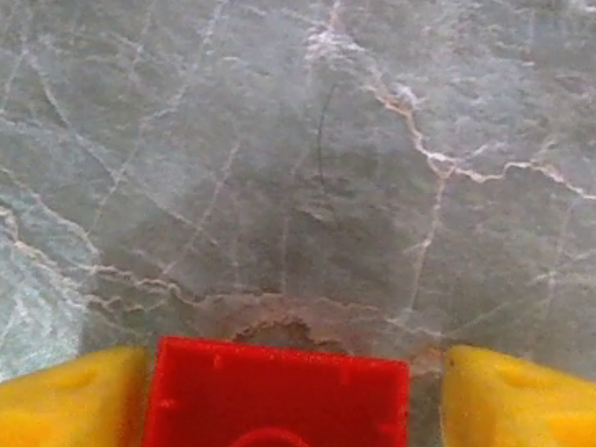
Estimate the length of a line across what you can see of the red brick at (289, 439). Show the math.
Actual size ≈ 3.1 cm
Endpoints: (144, 435), (406, 444)
Size in pixels = √((406 − 144)² + (444 − 435)²) = 262 px
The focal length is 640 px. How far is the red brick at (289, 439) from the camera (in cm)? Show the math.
Distance = focal length × actual size ÷ size in pixels = 640 × 3.1 ÷ 262 = 7.6 cm
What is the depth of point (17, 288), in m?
0.098
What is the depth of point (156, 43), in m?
0.100
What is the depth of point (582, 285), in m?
0.094
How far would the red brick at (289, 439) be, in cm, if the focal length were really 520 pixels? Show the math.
Distance = focal length × actual size ÷ size in pixels = 520 × 3.1 ÷ 262 = 6.2 cm
